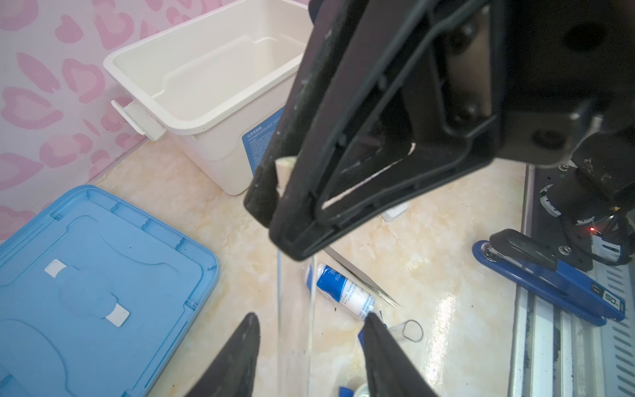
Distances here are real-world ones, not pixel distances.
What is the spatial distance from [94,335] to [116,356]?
0.148 ft

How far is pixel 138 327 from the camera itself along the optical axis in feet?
0.96

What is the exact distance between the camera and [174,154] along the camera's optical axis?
459 mm

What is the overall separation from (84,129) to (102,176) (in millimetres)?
85

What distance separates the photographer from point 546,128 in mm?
62

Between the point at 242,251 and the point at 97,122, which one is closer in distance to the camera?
the point at 242,251

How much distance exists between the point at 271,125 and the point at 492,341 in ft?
1.34

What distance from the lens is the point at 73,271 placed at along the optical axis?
332 millimetres

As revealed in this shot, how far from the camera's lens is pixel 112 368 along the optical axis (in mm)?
270

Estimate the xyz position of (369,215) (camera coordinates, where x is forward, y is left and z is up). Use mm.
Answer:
(69, -19, -5)

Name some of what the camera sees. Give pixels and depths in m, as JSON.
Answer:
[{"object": "blue lid", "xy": [86, 292], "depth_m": 0.316}]

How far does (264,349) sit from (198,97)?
432 millimetres

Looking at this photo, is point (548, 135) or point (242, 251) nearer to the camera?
point (548, 135)

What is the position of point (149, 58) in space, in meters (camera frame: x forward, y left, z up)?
(0.358, 0.256, 0.210)

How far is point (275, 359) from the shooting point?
0.28 meters

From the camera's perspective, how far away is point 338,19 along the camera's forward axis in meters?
0.07

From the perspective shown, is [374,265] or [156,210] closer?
[374,265]

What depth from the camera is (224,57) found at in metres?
0.44
